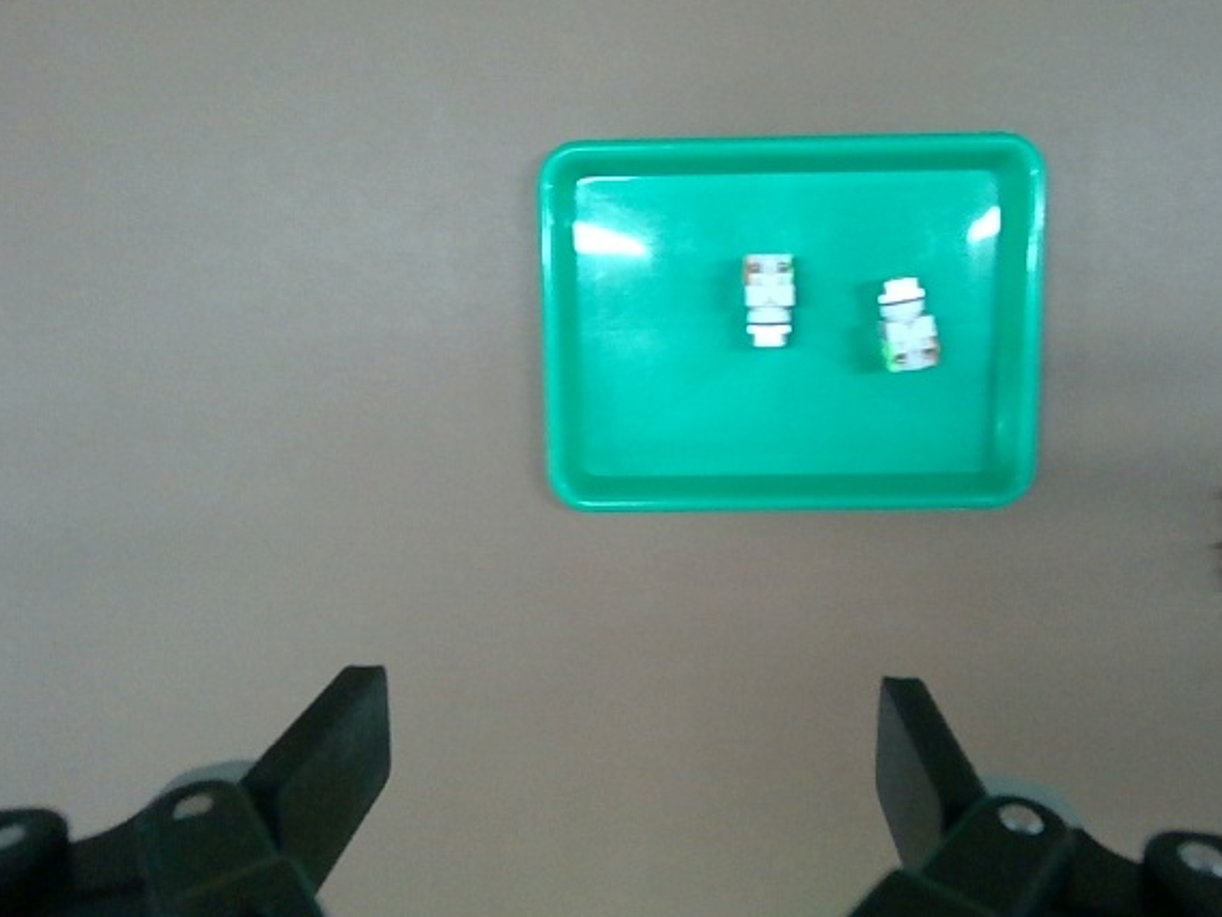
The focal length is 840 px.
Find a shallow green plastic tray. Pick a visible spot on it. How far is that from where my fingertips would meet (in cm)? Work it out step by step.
Where the fingertips would meet: at (634, 725), depth ≈ 16.4 cm
Shallow green plastic tray: at (672, 416), depth ≈ 60.2 cm
Ahead = object depth - fingertip depth = 60.2 - 16.4 = 43.8 cm
Right of the fingertips ≈ 0.0 cm
Down from the fingertips ≈ -5.7 cm
Distance = √(ahead² + right² + down²) = √(43.8² + 0.0² + (-5.7)²) = 44.2 cm
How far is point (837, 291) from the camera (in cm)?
58.7
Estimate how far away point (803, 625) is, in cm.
62.4
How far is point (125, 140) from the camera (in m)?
0.58
